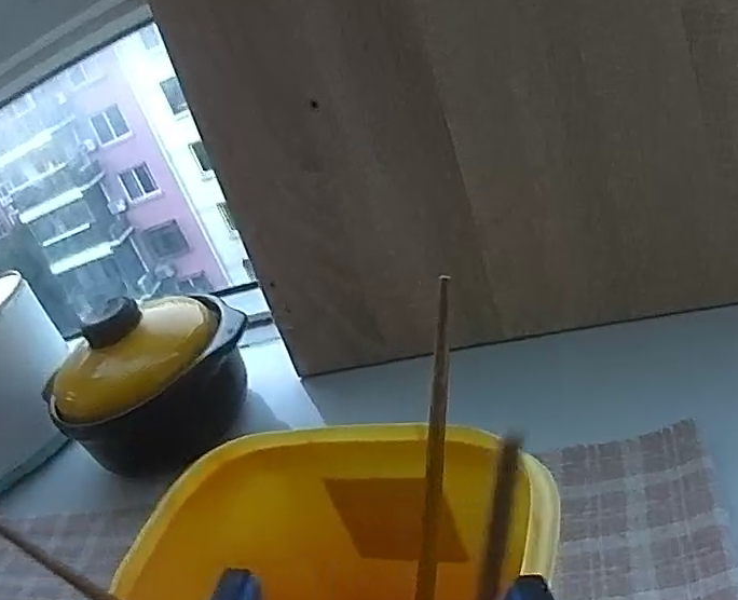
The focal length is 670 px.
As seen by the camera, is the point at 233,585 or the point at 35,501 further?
the point at 35,501

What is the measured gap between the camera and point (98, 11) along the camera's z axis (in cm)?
45.0

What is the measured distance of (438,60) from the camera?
40.4 centimetres

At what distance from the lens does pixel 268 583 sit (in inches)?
9.88

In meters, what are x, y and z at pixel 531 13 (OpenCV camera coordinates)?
(0.098, -0.181, 0.378)

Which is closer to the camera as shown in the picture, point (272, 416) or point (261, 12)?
point (261, 12)

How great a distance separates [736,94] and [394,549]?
0.35 m

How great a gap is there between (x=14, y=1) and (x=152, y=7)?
0.487 feet

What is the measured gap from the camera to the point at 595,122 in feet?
1.32

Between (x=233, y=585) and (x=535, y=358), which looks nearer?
(x=233, y=585)

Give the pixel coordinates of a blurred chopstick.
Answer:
[500,547]

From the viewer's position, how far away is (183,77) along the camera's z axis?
0.43 meters

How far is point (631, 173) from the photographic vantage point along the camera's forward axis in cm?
41.3

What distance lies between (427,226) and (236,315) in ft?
0.50

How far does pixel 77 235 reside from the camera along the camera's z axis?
26.08 inches

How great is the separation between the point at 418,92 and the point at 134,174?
1.081ft

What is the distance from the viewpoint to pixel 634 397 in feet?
1.24

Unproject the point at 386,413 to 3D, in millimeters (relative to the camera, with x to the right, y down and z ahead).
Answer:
(12, 77, 444)
